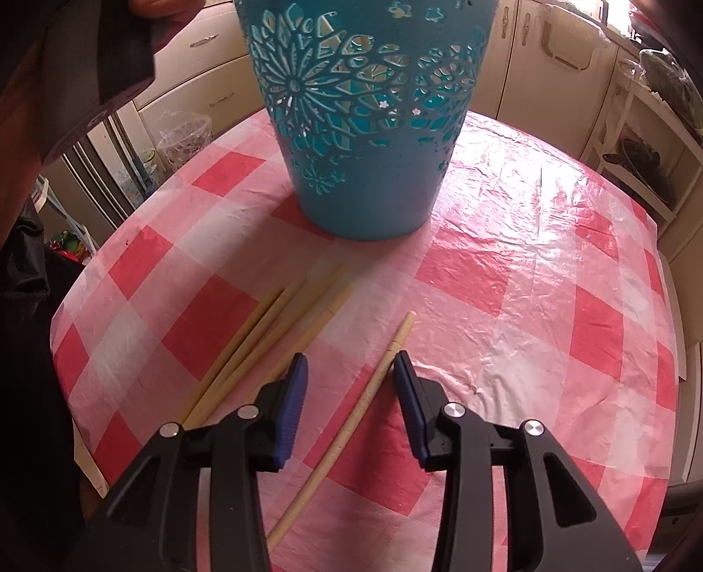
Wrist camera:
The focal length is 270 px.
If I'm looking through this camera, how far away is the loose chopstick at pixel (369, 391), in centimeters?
12.2 cm
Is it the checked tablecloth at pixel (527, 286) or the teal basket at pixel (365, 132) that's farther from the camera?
The checked tablecloth
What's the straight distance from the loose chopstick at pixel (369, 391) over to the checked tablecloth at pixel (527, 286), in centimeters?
11.8 cm
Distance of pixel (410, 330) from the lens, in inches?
5.4 in
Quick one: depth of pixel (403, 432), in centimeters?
11.1 cm
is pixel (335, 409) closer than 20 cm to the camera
Yes
